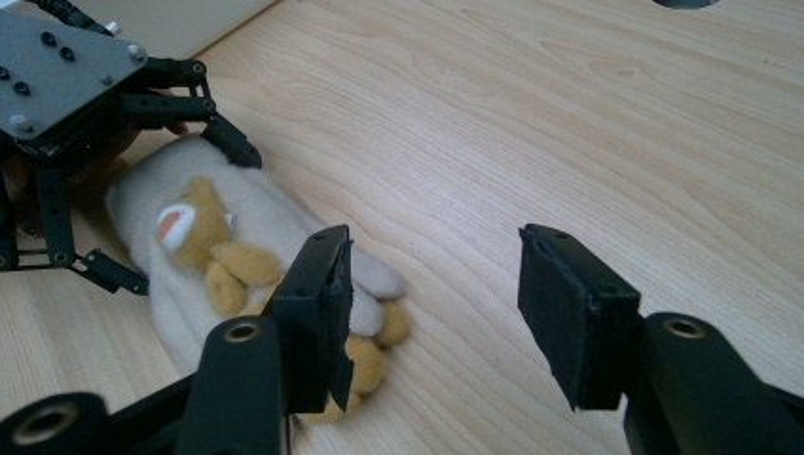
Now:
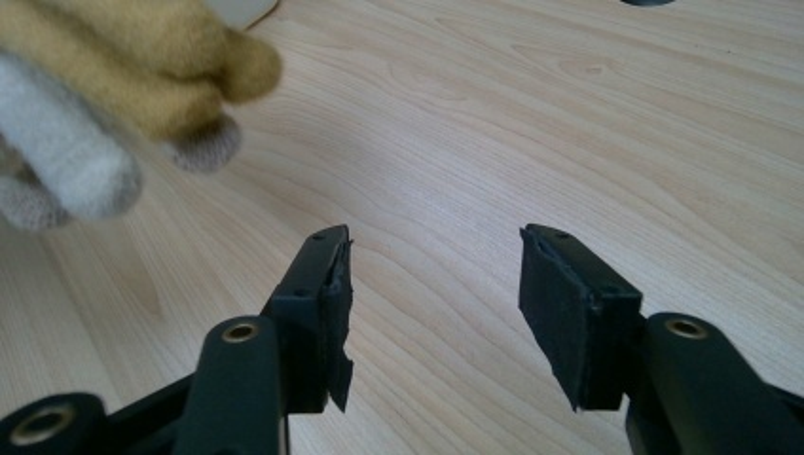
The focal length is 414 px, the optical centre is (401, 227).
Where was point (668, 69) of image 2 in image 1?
[703, 76]
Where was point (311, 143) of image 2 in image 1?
[332, 132]
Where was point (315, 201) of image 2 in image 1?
[335, 193]
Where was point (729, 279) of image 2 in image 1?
[762, 296]
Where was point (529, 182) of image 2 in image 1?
[558, 185]
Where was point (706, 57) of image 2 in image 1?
[742, 66]
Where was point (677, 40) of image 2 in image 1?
[713, 47]
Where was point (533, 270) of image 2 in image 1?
on the gripper
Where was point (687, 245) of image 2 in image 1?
[719, 258]
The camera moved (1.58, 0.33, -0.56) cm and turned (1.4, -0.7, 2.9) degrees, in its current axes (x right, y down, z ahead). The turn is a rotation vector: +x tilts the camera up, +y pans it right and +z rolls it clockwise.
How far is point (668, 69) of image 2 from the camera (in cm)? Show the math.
Match in image 1: (703, 76)
Lens distortion: small
Without the rotation = (703, 76) rotated by (-1.4, 0.7, -2.9) degrees = (700, 71)
Shift in x = 700 - 668 = 32 px
Pixels from centre = 700 - 401 = 299 px
Depth = (focal length * move right - pixels from centre * move ahead) / shift = (414 * 1.58 - 299 * (-0.56)) / 32 = (654.12 - (-167.44)) / 32 = 821.56 / 32 = 25.7 cm
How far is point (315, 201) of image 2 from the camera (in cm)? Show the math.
Match in image 1: (335, 193)
Lens distortion: small
Without the rotation = (335, 193) rotated by (-1.4, 0.7, -2.9) degrees = (339, 206)
Shift in x = 339 - 315 = 24 px
Pixels from centre = 339 - 401 = -62 px
Depth = (focal length * move right - pixels from centre * move ahead) / shift = (414 * 1.58 - (-62) * (-0.56)) / 24 = (654.12 - 34.72) / 24 = 619.4 / 24 = 25.8 cm
